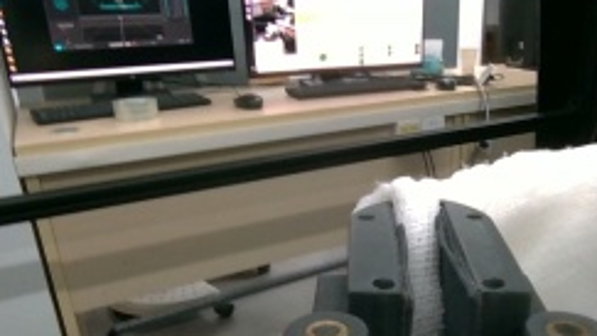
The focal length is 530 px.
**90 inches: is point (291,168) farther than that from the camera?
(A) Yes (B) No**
B

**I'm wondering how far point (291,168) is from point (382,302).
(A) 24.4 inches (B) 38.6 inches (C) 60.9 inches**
B

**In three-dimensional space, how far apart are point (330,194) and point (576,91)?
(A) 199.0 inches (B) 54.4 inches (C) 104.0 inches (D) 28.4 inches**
D

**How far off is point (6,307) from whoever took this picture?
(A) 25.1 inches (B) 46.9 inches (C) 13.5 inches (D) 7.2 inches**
B

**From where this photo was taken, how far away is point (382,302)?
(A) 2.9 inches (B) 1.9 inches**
A

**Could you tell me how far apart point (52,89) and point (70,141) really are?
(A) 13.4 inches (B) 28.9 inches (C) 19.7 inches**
C

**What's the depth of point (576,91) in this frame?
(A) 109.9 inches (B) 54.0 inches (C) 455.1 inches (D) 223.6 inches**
B

